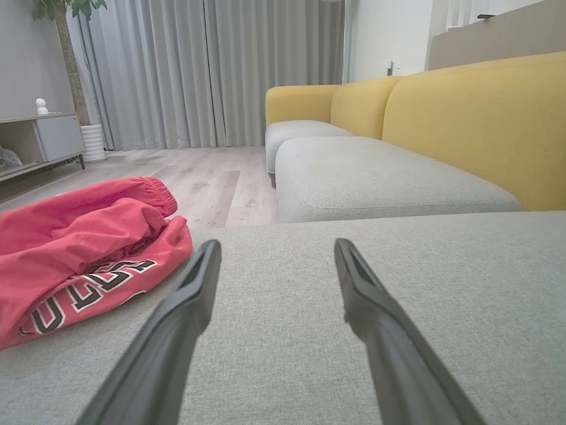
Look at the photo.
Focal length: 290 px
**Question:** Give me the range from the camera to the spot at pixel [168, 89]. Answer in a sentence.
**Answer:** The depth is 11.2 feet.

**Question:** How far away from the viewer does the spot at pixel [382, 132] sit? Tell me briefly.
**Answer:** Around 5.6 feet.

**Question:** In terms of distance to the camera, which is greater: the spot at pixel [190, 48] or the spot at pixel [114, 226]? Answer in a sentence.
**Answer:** The spot at pixel [190, 48] lies farther out.

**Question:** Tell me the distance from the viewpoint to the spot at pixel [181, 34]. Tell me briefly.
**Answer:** 10.7 feet or so.

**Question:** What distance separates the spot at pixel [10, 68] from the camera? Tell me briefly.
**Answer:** Approximately 7.2 feet.

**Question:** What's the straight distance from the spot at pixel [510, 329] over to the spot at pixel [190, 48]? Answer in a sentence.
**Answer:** It's about 12.6 feet.

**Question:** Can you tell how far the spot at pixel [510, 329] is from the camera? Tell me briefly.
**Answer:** Somewhere near 0.8 feet.

